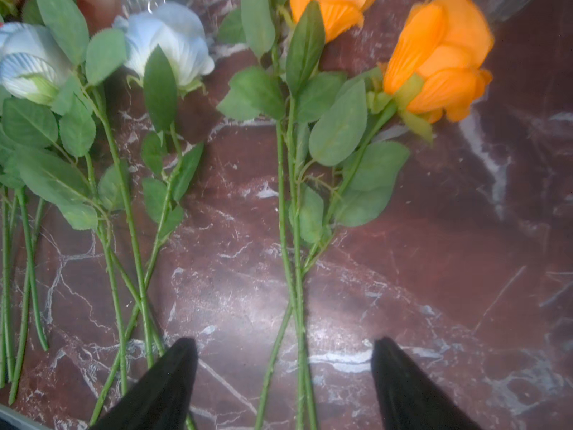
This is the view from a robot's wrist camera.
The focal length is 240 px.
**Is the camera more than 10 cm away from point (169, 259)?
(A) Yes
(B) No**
A

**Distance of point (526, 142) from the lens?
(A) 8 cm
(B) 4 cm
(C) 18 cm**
C

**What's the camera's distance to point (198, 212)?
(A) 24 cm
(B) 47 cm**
A

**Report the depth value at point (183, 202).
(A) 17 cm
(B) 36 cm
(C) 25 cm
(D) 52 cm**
C

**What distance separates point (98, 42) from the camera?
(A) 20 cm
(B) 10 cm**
A

